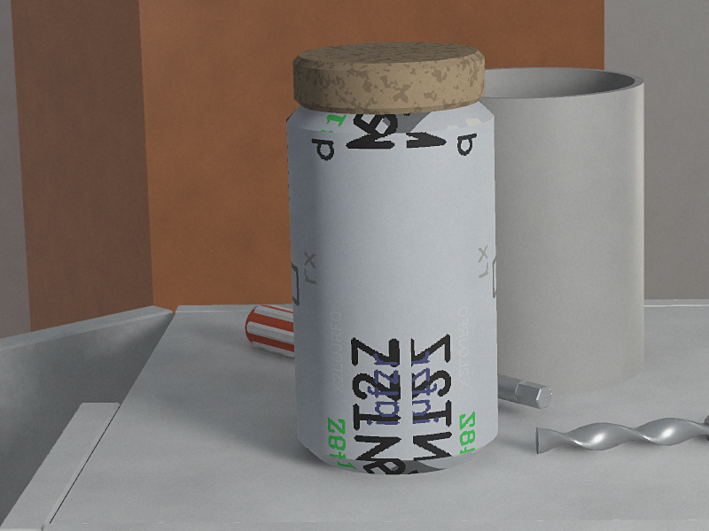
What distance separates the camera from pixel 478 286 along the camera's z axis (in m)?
0.652

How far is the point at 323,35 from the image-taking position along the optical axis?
2526mm

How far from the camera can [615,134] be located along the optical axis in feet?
2.399

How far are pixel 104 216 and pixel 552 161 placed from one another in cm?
192.9

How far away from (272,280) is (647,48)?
1283mm

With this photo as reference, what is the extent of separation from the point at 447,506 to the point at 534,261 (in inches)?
5.08

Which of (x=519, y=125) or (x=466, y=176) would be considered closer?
(x=466, y=176)

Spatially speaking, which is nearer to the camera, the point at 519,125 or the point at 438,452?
the point at 438,452

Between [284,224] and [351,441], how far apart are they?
189.9cm

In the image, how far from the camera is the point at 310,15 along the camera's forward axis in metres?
2.514

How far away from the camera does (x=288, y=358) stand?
797 millimetres

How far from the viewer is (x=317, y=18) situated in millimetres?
2518

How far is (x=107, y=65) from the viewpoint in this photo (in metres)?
2.539

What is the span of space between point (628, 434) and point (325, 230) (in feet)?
0.385

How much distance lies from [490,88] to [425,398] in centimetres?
18.3

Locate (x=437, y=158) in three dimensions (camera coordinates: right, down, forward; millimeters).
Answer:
(24, -31, 634)

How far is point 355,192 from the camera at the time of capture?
63.5cm

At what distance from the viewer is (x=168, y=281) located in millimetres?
2496

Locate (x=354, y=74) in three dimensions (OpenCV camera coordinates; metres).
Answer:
(0.000, -0.056, 0.630)

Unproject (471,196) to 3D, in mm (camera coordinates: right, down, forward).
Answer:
(35, -21, 644)
